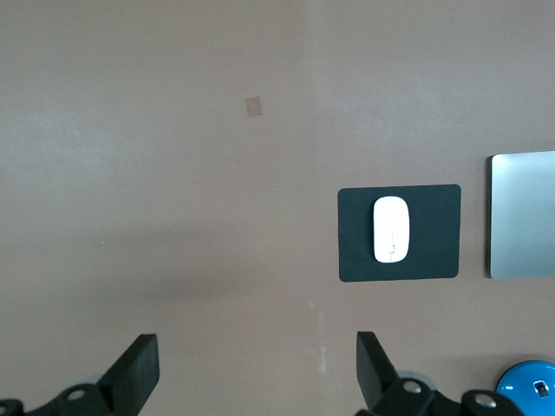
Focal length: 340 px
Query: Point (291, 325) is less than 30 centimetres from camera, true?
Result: no
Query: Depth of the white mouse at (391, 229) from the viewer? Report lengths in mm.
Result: 560 millimetres
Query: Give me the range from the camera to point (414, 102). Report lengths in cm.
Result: 53.8 centimetres
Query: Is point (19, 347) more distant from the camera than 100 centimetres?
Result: no
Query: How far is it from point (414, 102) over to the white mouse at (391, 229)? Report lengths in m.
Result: 0.208 metres
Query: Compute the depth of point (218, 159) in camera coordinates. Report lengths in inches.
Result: 21.8 inches
